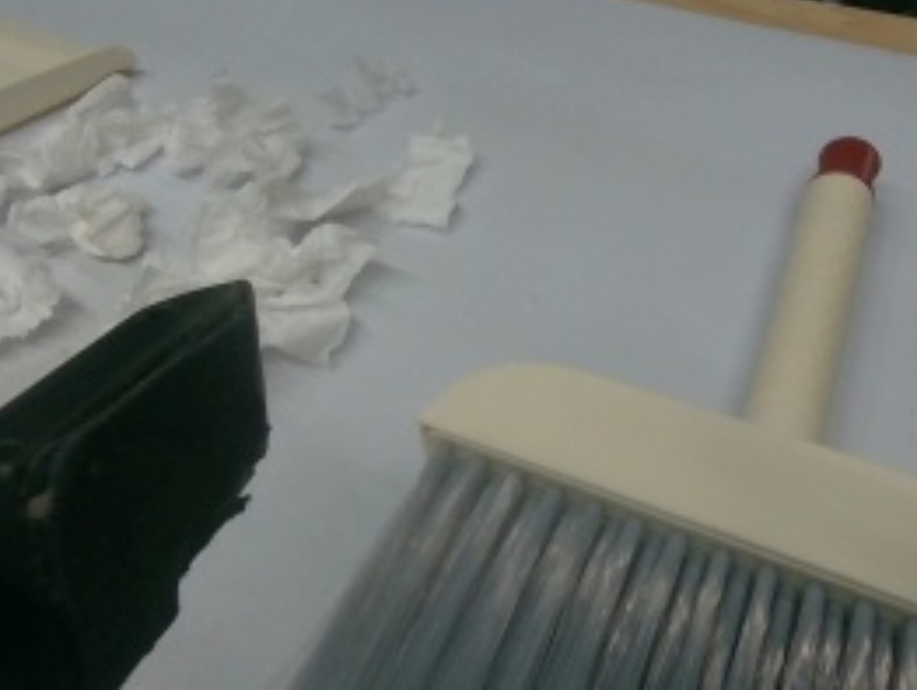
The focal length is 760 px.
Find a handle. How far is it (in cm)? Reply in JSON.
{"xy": [789, 380], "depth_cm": 20.7}
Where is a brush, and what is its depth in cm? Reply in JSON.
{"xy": [635, 541], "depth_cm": 16.4}
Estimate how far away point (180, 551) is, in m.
0.070
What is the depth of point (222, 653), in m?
0.160
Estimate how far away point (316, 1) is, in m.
0.428
